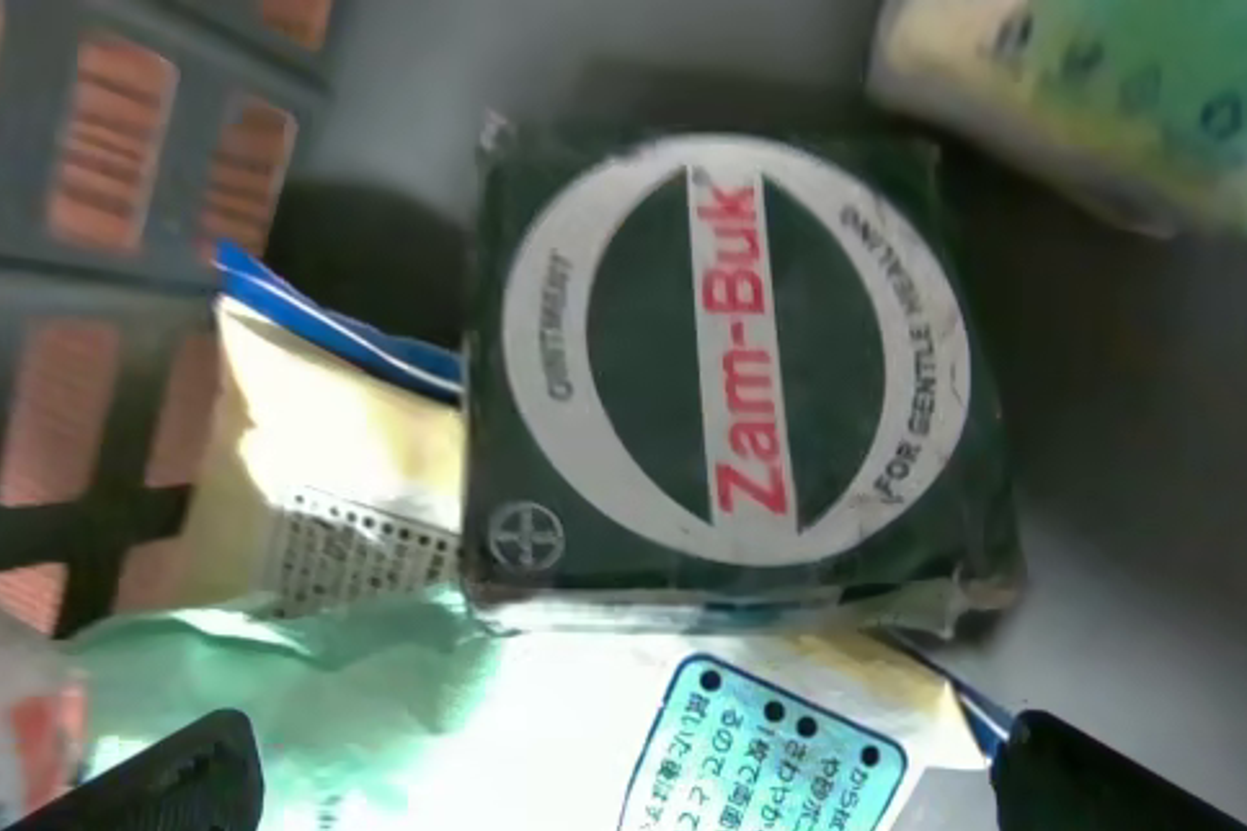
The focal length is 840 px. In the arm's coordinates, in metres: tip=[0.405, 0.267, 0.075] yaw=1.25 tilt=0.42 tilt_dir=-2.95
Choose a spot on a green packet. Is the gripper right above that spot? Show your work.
Green packet: pixel (731, 796)
Where the gripper would land: (643, 699)
Error right in the image ≈ 0.012 m
Error up in the image ≈ -0.015 m
Image right, in the arm's axes = (cos(yaw), sin(yaw)) = (cos(1.25), sin(1.25)) = (0.315, 0.949)
Image up, in the arm's axes = (-sin(yaw), cos(yaw)) = (-0.949, 0.315)
Move = error right × image right + error up × image up = 0.012 × (0.315, 0.949) + (-0.015) × (-0.949, 0.315) = (0.018, 0.007) m
New position = tip + move = (0.405, 0.267) + (0.018, 0.007) = (0.423, 0.274) m
Length of the move = √(0.018² + 0.007²) = 0.019 m
Lined up (within 0.02 m)? 0.019 < 0.02, so yes
